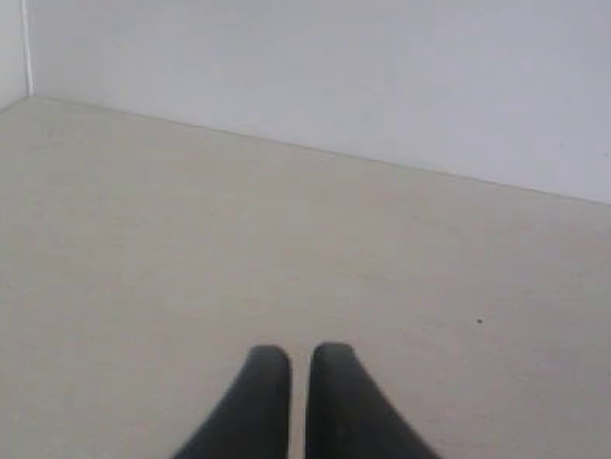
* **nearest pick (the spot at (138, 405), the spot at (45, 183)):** the spot at (138, 405)
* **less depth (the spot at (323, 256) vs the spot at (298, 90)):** the spot at (323, 256)
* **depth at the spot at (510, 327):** 48.3cm
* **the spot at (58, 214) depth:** 56.0cm
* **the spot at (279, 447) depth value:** 8.6cm
